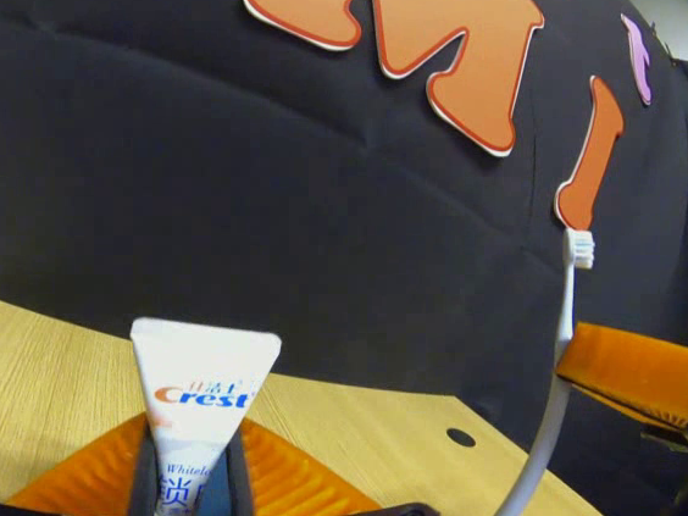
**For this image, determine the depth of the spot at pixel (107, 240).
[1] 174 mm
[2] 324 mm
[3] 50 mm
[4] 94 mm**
[2]

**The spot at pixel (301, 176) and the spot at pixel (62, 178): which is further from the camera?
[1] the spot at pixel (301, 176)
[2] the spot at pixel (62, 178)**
[1]

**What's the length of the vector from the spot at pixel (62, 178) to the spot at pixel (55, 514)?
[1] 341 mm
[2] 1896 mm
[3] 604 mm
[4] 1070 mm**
[1]

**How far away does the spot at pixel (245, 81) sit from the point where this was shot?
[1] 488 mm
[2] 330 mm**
[2]

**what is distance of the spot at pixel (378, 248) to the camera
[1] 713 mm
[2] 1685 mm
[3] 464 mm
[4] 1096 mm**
[3]

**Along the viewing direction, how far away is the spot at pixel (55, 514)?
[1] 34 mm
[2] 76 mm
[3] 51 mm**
[3]

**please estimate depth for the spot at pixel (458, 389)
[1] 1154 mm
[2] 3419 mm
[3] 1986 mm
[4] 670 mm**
[4]

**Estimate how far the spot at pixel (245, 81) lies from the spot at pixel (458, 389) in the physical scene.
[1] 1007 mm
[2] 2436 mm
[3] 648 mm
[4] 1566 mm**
[3]

